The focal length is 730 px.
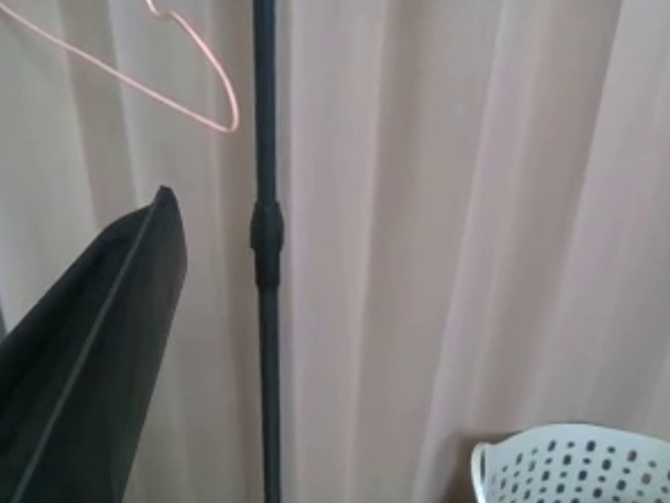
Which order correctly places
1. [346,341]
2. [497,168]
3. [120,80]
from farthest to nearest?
[346,341]
[497,168]
[120,80]

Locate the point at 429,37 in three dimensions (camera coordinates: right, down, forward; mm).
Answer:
(110, -247, 848)

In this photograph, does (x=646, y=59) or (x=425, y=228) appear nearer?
(x=646, y=59)

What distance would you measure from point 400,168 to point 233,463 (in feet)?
1.961

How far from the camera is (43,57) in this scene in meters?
0.860

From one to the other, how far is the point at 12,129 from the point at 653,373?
0.961 m

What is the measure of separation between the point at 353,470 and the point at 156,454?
340 mm

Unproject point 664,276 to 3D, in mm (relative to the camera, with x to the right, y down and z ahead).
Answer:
(471, 35, 1019)

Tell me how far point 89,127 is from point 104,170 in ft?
0.176

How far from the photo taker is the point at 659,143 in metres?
0.903

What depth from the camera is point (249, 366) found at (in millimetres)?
1131

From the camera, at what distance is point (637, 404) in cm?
116.5

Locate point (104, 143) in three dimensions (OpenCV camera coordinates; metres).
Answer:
(-0.270, -0.128, 0.896)

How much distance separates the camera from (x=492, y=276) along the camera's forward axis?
103.5 centimetres

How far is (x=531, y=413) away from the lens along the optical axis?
1.169 metres

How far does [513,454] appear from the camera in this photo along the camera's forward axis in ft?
3.884

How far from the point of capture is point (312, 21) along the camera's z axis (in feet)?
2.618

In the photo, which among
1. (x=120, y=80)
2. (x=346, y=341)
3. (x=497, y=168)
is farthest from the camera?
(x=346, y=341)

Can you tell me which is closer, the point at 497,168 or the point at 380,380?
the point at 497,168

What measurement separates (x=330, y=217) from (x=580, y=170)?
327mm

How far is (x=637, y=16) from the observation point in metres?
0.810

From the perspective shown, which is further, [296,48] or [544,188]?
[544,188]

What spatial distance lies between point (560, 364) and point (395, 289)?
29.2 centimetres
